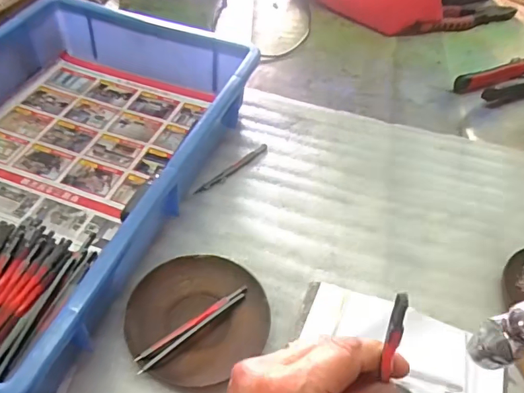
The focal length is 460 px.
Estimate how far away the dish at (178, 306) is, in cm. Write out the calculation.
Opposite edges: (123, 323), (270, 322)
Real size ≈ 12.2 cm
Apparent size = √((270 − 123)² + (323 − 322)²) = 147 px
Depth = focal length × real size / apparent size = 460 × 12.2 / 147 = 38.2 cm
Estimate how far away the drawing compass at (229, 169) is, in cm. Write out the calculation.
Opposite edges: (194, 194), (266, 145)
Real size ≈ 9.5 cm
Apparent size = √((266 − 194)² + (194 − 145)²) = 87 px
Depth = focal length × real size / apparent size = 460 × 9.5 / 87 = 50.2 cm
